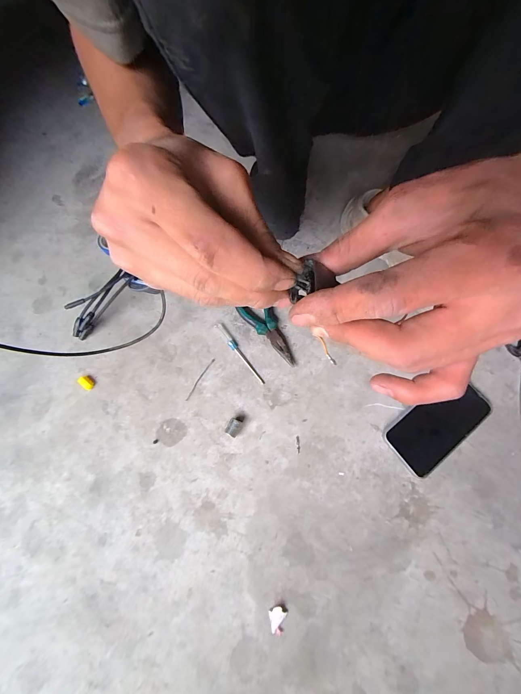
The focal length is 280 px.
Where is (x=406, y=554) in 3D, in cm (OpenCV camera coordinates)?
(19.7, 28.0, 37.7)

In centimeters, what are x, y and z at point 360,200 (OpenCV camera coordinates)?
(17.3, -25.3, 48.2)

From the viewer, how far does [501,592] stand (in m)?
0.366

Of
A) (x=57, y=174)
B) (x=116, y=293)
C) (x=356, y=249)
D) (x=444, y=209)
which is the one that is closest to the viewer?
(x=444, y=209)

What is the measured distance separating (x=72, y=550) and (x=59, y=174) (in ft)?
2.185

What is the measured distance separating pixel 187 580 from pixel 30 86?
101.2 centimetres

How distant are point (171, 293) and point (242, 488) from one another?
330 mm

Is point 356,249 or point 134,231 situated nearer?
point 134,231

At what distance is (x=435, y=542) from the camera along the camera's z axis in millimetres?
380

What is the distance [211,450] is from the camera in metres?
0.412

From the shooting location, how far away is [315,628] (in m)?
0.352

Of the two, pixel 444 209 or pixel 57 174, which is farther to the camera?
pixel 57 174

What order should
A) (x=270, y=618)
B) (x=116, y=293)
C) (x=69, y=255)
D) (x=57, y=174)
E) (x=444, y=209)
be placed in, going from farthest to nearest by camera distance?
(x=57, y=174), (x=69, y=255), (x=116, y=293), (x=270, y=618), (x=444, y=209)

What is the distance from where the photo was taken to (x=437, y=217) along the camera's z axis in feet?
0.416

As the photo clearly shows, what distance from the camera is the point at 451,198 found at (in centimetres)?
12.4

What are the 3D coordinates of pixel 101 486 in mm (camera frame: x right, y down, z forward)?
(-225, 197, 395)

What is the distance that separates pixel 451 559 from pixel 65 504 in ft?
1.746

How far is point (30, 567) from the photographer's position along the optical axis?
367 mm

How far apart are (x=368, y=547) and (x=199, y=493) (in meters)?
0.241

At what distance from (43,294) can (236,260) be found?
51.3 cm

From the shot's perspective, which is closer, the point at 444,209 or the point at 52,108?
the point at 444,209

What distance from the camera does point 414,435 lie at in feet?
1.319

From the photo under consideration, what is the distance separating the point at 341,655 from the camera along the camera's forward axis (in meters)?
0.344
